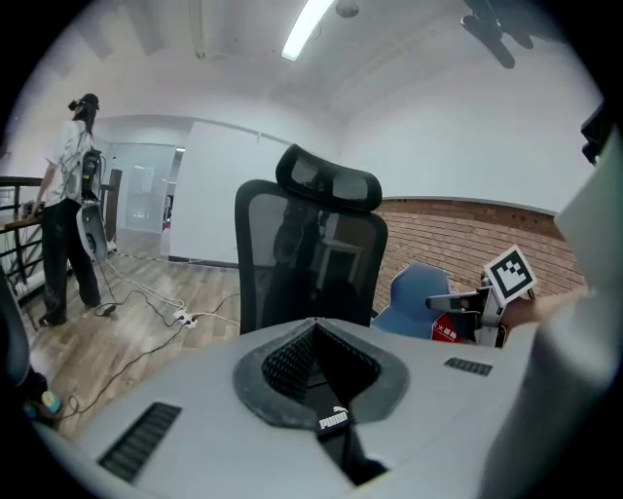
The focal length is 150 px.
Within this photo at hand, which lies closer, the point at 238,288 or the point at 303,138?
the point at 238,288

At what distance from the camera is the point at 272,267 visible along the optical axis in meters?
0.368

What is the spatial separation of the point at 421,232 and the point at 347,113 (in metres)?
2.416

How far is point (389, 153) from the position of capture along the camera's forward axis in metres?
1.430

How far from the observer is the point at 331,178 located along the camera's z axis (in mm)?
427

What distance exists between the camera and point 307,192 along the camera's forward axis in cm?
39.9

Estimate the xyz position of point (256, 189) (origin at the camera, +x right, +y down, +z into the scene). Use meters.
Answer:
(-0.142, -0.153, 0.352)

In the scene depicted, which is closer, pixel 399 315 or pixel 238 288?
pixel 399 315

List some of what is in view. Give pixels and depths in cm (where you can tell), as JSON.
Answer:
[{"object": "strap", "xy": [341, 447]}, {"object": "black office chair", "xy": [312, 262], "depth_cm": 41.5}]

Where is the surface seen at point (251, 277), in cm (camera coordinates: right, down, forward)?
(-15.0, 7.1, 34.8)

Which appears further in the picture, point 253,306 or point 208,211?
point 208,211

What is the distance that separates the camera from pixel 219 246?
1.919 metres

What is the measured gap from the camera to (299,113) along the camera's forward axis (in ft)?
6.097

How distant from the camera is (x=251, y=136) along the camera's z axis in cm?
171.6

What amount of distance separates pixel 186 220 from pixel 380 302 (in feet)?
8.859

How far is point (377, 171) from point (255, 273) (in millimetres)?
1869

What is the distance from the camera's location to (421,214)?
123.0 centimetres

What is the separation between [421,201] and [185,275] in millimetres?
2784
